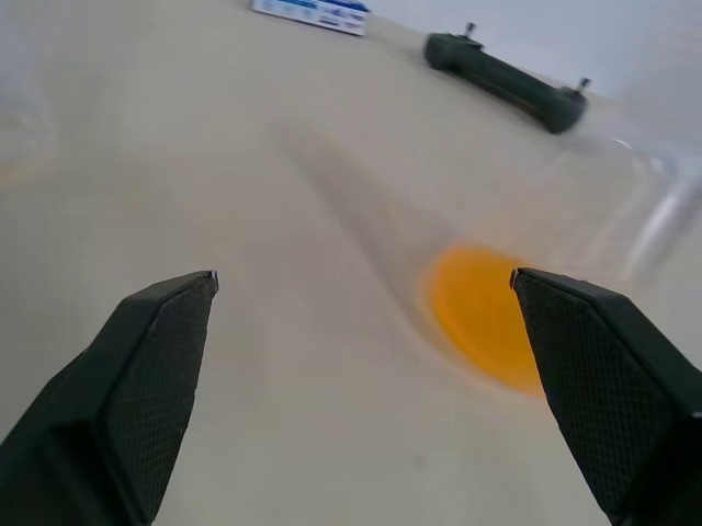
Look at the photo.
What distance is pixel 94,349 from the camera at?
The distance from the camera to pixel 94,349 comes out to 6 cm.
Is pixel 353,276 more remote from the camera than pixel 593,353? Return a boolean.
True
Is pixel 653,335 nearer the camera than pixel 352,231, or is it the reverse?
In the depth comparison of pixel 653,335 and pixel 352,231, the closer one is pixel 653,335.
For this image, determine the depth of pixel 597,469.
In camera coordinates, pixel 597,469 has a depth of 7 cm.
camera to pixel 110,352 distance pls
The range from the camera to pixel 110,352 is 6 cm.
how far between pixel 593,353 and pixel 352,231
Pixel 593,353 and pixel 352,231 sit about 22 cm from each other.
